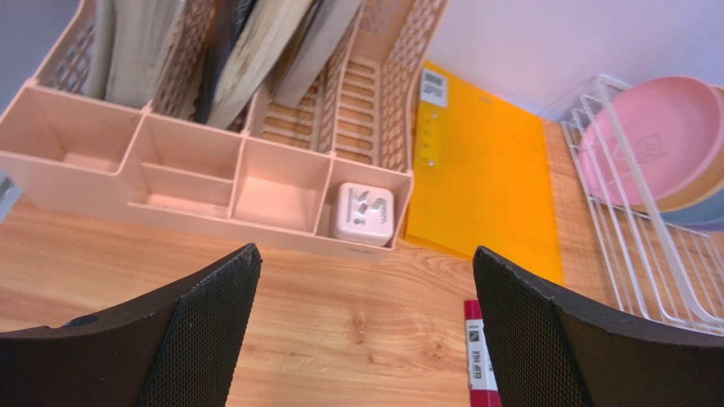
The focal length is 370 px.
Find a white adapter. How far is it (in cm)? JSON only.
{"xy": [363, 214], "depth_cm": 35.7}
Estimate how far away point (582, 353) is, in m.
0.073
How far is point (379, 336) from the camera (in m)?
0.372
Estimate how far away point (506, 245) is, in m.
0.480
